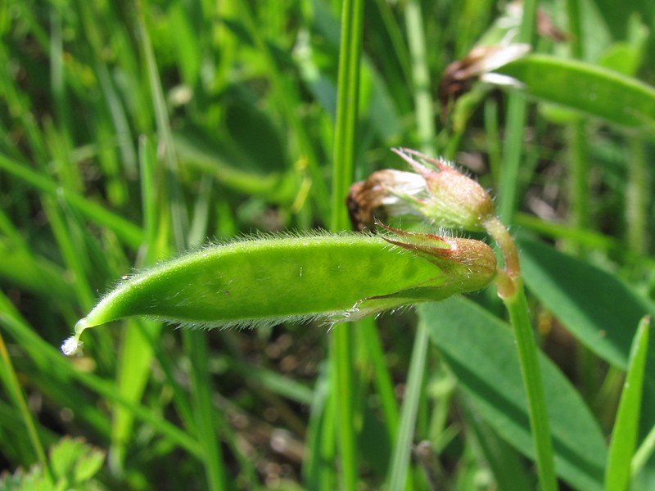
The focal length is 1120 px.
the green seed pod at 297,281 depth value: 7.9 cm
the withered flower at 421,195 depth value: 9.5 cm
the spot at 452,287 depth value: 8.0 cm
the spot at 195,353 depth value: 11.7 cm
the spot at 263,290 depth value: 7.9 cm
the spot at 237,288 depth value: 7.9 cm
